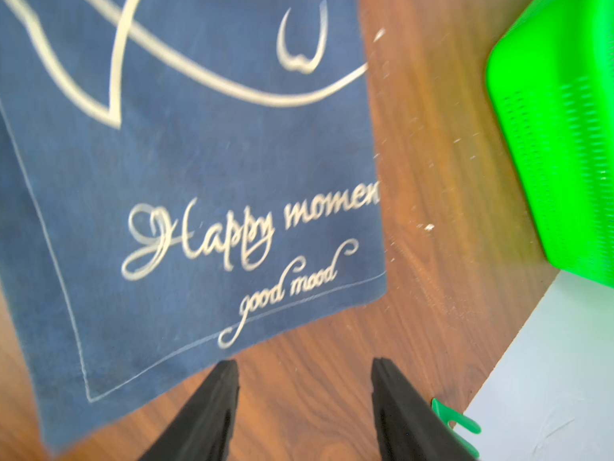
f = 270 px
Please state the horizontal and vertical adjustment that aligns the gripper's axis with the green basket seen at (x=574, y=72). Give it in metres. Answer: Aligning the claw with the green basket seen at (x=574, y=72) in the gripper's own frame takes 0.229 metres right and 0.093 metres up.
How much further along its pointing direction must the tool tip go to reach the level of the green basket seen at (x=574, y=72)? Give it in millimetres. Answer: The green basket seen at (x=574, y=72) is 179 millimetres ahead.
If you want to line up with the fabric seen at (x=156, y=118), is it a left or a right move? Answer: Left, I think.
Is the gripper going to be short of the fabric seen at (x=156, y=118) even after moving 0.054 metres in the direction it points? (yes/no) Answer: yes
